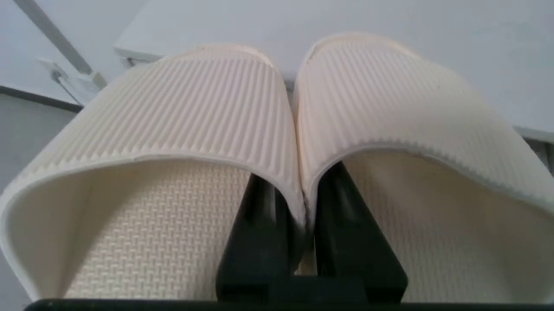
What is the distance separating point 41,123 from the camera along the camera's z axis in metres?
1.245

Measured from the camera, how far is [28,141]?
121.0 cm

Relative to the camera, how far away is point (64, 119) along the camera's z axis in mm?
1236

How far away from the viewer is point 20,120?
1.260m

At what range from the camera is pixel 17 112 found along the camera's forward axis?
4.198 feet

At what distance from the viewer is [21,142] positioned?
1.211 metres
